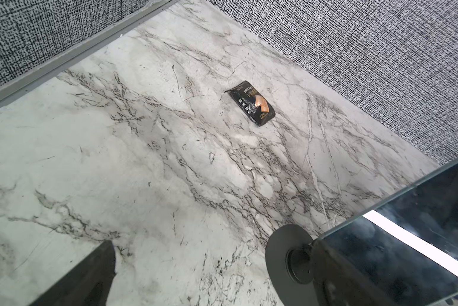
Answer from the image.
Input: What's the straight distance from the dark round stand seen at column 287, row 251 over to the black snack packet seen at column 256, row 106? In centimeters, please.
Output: 18.4 cm.
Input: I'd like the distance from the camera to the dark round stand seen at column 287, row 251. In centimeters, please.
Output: 23.0 cm.
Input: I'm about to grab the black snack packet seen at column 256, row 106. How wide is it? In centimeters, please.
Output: 3.7 cm.
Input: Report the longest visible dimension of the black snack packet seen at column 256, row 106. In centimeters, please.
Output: 7.0 cm.
